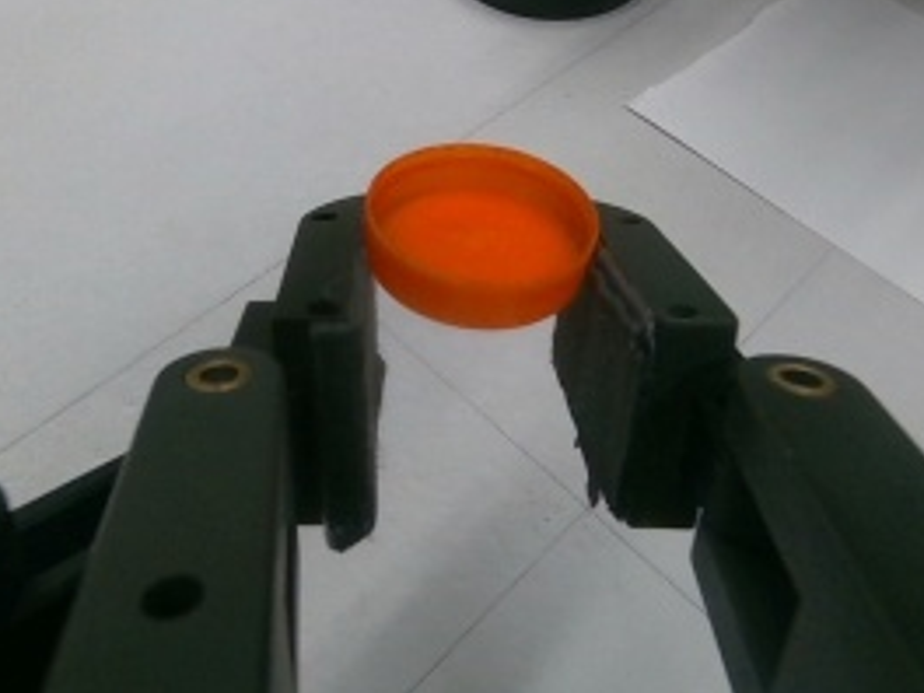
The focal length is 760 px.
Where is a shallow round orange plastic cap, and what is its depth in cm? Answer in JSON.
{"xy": [481, 222], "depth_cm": 11.0}
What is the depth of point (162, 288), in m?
0.183
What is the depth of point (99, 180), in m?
0.202
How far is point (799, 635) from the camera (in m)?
0.064
